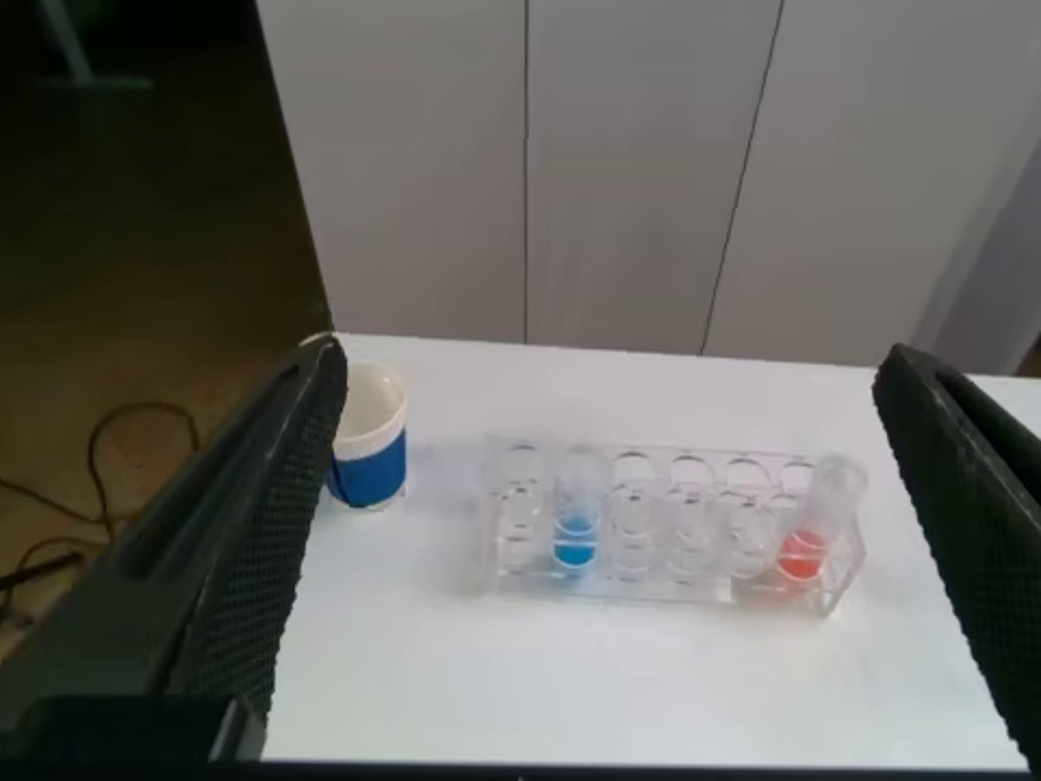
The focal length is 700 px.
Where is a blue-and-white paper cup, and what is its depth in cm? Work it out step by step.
Location: (367, 474)
Edges: (360, 505), (387, 369)
Size in the image = √((387 − 360)² + (505 − 369)²) = 139 px
Actual size ≈ 9.9 cm
Depth = focal length × actual size ÷ size in the image = 700 × 9.9 ÷ 139 = 49.9 cm
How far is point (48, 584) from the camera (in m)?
1.29
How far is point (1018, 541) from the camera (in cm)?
8.2
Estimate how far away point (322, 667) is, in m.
0.43
